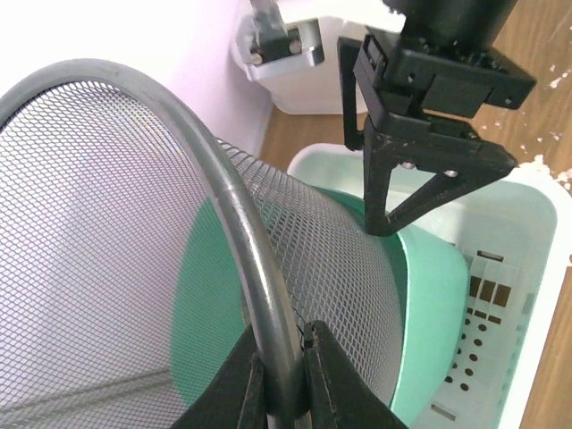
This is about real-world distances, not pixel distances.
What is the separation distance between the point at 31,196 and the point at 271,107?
1.825 ft

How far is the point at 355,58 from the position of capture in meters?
0.23

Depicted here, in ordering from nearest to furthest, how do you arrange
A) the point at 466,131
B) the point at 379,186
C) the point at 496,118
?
the point at 466,131 → the point at 379,186 → the point at 496,118

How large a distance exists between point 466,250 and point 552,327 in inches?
4.62

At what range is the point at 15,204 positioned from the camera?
0.596 feet

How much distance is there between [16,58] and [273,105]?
40.8 cm

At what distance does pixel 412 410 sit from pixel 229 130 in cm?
53.7

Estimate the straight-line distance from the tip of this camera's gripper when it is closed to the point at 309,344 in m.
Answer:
0.02

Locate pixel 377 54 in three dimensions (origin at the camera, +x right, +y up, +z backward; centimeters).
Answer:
(4.1, 7.1, -15.2)

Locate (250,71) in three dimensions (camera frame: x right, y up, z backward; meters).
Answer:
(-0.017, 0.072, -0.171)

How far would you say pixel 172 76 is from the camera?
542 millimetres

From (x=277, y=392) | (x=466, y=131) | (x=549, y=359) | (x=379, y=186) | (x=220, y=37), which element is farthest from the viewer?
(x=220, y=37)

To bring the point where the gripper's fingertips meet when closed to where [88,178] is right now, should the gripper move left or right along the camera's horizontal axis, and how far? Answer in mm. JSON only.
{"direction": "left", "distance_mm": 108}

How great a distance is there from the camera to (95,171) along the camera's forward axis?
0.19m

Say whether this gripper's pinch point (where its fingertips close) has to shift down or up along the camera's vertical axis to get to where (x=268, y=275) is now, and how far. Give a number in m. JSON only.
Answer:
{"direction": "up", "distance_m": 0.021}

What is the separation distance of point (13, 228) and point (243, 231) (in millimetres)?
175

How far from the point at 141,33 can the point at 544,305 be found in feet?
1.86

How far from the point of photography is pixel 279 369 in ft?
0.24

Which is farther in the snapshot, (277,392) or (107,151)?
(107,151)

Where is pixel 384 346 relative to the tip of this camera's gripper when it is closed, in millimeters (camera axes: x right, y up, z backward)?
(52, -34, -90)

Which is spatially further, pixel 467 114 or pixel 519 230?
pixel 519 230

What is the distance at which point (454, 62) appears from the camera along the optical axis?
0.452ft

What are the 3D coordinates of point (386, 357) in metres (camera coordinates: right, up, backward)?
(0.054, -0.074, -0.186)

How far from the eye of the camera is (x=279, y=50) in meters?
0.16

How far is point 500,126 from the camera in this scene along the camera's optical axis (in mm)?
440

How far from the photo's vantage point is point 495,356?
395 mm

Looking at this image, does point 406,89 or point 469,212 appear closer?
point 406,89
